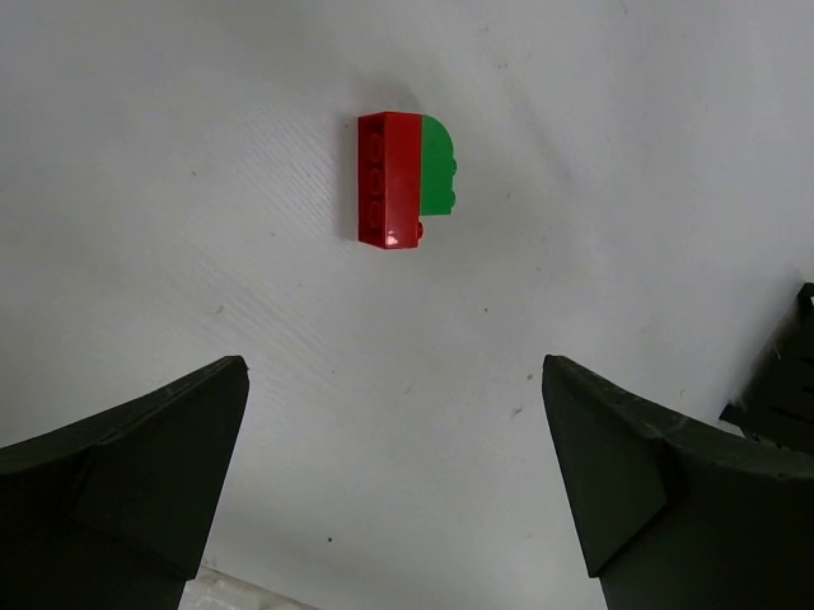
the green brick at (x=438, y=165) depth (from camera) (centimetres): 24.3
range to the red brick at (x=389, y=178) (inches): 9.1
